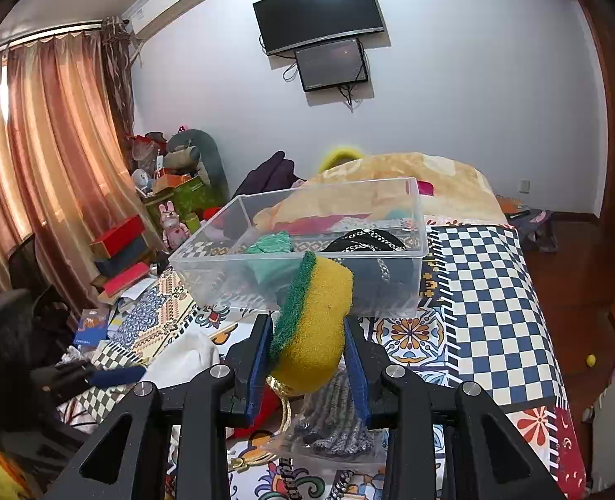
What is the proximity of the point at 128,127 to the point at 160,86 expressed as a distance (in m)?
0.448

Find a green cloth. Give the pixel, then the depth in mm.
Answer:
(270,245), 320 mm

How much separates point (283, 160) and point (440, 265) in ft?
3.309

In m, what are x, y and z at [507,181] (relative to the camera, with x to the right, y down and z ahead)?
(1.360, -0.480, 1.313)

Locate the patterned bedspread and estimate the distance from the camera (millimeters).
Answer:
[486,284], 213 millimeters

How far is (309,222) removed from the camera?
368mm

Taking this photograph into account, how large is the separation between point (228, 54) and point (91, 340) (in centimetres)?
185.3

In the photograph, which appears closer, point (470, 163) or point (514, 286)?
point (514, 286)

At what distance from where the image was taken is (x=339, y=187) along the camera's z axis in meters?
0.326

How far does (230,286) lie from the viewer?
258mm

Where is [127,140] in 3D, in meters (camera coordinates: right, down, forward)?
(-1.515, -0.946, 1.646)

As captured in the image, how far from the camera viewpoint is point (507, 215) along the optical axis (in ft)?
3.653

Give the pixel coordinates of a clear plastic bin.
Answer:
[411,272]

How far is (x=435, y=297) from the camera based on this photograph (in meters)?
0.223

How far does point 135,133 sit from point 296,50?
5.200ft

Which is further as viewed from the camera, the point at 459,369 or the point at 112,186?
the point at 112,186

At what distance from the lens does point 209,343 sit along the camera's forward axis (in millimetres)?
232

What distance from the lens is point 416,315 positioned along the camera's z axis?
8.36 inches

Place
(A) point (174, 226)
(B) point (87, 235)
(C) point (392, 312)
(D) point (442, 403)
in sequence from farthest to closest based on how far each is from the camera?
(B) point (87, 235)
(A) point (174, 226)
(C) point (392, 312)
(D) point (442, 403)

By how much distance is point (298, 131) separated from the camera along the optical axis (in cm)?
158.1
